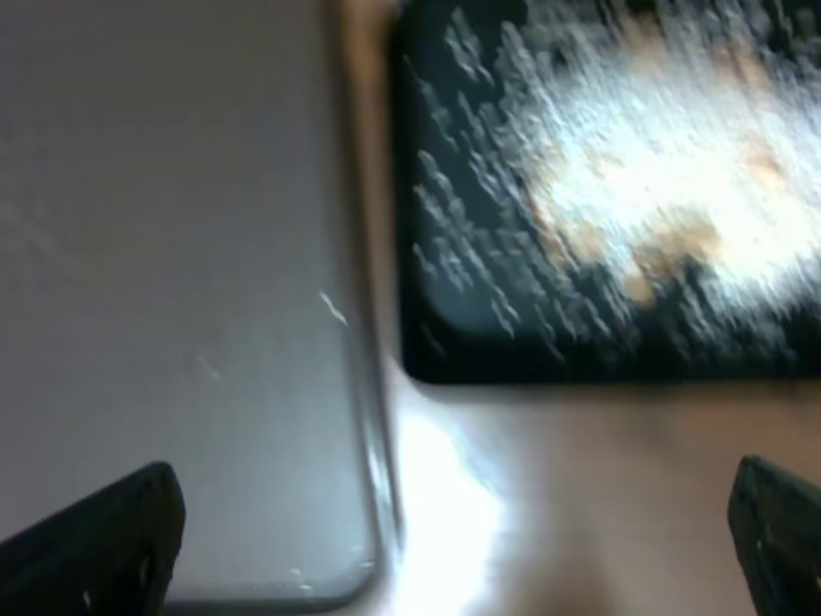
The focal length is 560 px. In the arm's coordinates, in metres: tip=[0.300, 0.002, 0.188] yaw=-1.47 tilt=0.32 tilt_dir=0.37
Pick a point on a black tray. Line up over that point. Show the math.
Black tray: pixel (486, 334)
Going straight down, the gripper lands at: (480, 326)
Offset right in the picture ≈ 0.004 m
Offset up in the picture ≈ -0.004 m
Picture right, in the arm's axes = (cos(yaw), sin(yaw)) = (cos(-1.47), sin(-1.47)) = (0.101, -0.995)
Picture up, in the arm's axes = (-sin(yaw), cos(yaw)) = (0.995, 0.101)
Move = offset right × picture right + offset up × picture up = 0.004 × (0.101, -0.995) + (-0.004) × (0.995, 0.101) = (-0.004, -0.004) m
New position = tip + move = (0.300, 0.002) + (-0.004, -0.004) = (0.296, -0.002) m
Distance to move = √((-0.004)² + (-0.004)²) = 0.006 m
Lined up before the move (within 0.02 m)? 0.006 < 0.02, so yes
